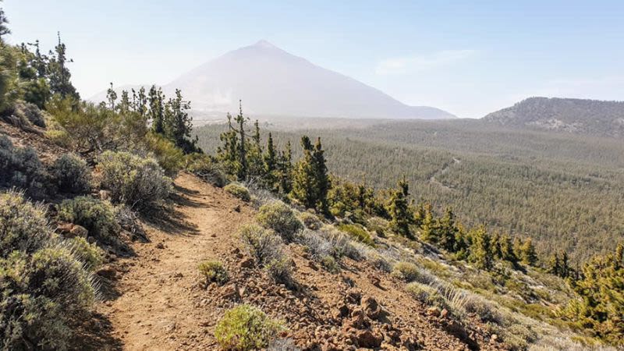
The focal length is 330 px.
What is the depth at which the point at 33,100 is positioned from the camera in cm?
2362

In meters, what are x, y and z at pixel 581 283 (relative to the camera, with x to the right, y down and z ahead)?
(24.20, 9.70, 29.66)

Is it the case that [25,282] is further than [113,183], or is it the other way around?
[113,183]

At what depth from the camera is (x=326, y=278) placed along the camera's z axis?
779 centimetres

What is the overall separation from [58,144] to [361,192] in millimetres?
45802

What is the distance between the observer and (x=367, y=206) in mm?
55344

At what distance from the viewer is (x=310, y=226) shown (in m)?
13.8

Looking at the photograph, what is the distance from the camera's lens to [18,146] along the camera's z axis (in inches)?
380

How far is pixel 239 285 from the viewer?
18.4ft

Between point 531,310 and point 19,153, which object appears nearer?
point 19,153

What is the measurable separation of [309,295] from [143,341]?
3.11m

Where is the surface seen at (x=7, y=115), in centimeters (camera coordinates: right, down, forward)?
(-1198, -238, 1298)

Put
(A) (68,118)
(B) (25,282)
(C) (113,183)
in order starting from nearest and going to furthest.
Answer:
(B) (25,282)
(C) (113,183)
(A) (68,118)

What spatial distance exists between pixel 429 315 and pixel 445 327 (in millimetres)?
471

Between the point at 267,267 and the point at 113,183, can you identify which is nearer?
the point at 267,267

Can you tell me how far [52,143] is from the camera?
11.9 m

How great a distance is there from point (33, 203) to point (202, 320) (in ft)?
16.1

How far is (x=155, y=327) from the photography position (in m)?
4.48

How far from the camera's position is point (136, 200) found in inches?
369

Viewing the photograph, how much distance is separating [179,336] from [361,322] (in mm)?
3163

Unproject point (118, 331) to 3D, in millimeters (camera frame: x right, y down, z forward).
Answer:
(-2568, 2061, 4375)

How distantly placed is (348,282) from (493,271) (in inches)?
1418

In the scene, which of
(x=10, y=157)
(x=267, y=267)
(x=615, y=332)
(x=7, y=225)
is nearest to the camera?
(x=7, y=225)
